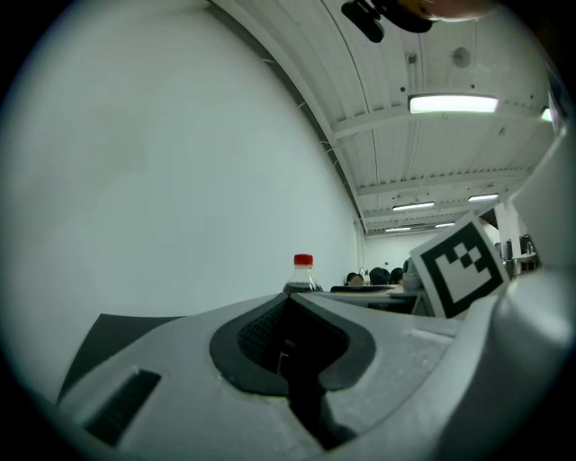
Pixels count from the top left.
**Question:** Estimate the extra distance from the camera to pixel (364, 165) compared with the bottle @ (304, 270).
Options: 201.3 centimeters | 2036.2 centimeters | 941.5 centimeters | 435.4 centimeters
**Answer:** 201.3 centimeters

**Question:** Along the viewing direction, how far away is pixel (342, 160)?
Options: 750.7 centimeters | 195.9 centimeters | 383.4 centimeters
**Answer:** 195.9 centimeters

**Question:** Camera distance of pixel (220, 336)?
Options: 8.4 centimeters | 5.0 centimeters
**Answer:** 5.0 centimeters

**Question:** Depth estimate for pixel (251, 170), please.
Options: 57.7 centimeters | 116.6 centimeters
**Answer:** 57.7 centimeters

**Question:** Depth ordering question: pixel (202, 283) in front of pixel (334, 327) relative to the camera?
Options: No | Yes
**Answer:** No

**Question:** How far from the camera would you say pixel (246, 198) is?
Options: 84.6 centimeters | 34.2 centimeters | 53.8 centimeters | 132.9 centimeters
**Answer:** 53.8 centimeters

**Question:** Measure pixel (364, 165) to the bottle @ (304, 270), straight line.
Options: 273.6 centimeters | 49.3 centimeters | 154.5 centimeters | 87.3 centimeters
**Answer:** 273.6 centimeters

